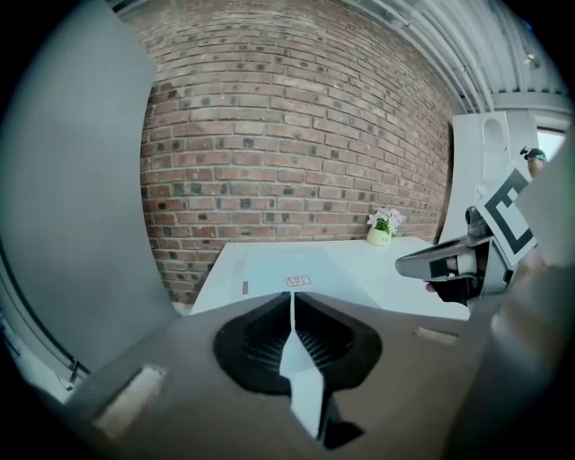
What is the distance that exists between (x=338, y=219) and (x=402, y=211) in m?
0.504

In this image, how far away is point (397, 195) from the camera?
0.673 m

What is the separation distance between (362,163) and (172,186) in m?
0.831

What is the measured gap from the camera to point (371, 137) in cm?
53.2

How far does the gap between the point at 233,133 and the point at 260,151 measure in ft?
0.404

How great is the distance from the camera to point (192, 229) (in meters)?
0.495

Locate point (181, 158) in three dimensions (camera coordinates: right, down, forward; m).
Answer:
(-0.405, -0.262, 0.402)

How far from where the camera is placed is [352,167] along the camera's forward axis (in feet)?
1.842

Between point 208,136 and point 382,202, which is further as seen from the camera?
point 382,202

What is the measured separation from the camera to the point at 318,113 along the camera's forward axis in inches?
17.97

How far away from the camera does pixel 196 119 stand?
36.6cm

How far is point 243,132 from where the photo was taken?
0.428 metres

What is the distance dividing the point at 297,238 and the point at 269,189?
0.252m

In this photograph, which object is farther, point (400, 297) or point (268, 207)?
point (268, 207)

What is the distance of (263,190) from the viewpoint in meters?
0.514

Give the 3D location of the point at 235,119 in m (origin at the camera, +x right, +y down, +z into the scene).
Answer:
(-0.196, -0.399, 0.405)

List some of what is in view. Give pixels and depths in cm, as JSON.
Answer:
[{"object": "red brick wall", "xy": [296, 136], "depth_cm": 47.3}]

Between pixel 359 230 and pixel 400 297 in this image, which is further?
pixel 359 230
